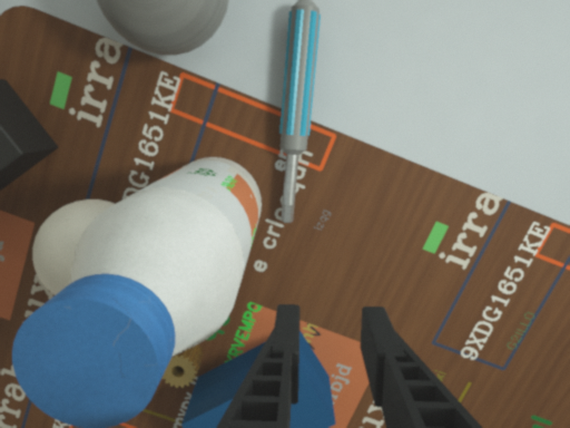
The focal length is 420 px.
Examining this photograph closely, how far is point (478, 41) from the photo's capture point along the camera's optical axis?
211 millimetres

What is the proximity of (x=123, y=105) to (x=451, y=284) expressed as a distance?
0.21m

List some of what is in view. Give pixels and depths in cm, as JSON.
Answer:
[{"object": "gear", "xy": [184, 367], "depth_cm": 23.6}, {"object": "bottle", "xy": [124, 319], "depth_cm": 8.4}, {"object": "screwdriver", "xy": [297, 93], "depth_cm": 20.4}, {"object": "block", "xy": [233, 372], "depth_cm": 24.0}]

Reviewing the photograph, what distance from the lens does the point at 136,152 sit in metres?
0.23

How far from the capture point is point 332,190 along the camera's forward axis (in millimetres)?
230

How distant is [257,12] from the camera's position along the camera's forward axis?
0.21 m

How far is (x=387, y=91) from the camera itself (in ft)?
0.71

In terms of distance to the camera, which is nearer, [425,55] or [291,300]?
[425,55]

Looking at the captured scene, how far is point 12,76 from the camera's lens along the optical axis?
0.22 meters

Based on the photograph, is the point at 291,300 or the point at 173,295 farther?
the point at 291,300

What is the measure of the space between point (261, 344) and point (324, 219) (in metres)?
0.09

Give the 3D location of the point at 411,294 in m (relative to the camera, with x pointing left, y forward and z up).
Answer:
(-0.073, 0.244, -0.047)

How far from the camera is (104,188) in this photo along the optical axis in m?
0.23

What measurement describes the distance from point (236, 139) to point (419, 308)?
0.465 ft

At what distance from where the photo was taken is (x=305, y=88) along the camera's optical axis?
0.670ft

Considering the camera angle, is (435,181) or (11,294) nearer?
(435,181)

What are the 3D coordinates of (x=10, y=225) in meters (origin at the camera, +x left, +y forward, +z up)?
(0.154, 0.238, -0.007)

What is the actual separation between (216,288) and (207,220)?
20mm
